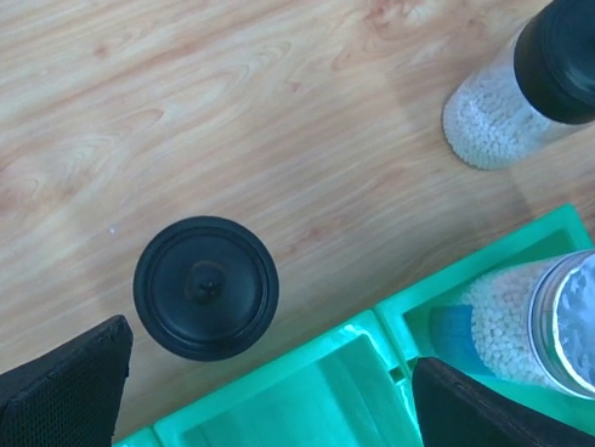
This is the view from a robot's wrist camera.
what's the forward distance to the shaker seen at (567, 323) from the fingertips along the gripper's pointing direction
a: 34 millimetres
b: 8 millimetres
c: 16 millimetres
d: 71 millimetres
a
Should the TCP slide left or right to align with the shaker seen at (567, 323)?
a: right
b: left
a
Tell me how far into the scene the black knob lid seen at (207, 287) sits, measured from the camera.
a: 217 millimetres
b: 111 millimetres
c: 425 millimetres
a
In the photo, does the black knob lid seen at (207, 287) appear to the left of the hand?
a: No
b: Yes
b
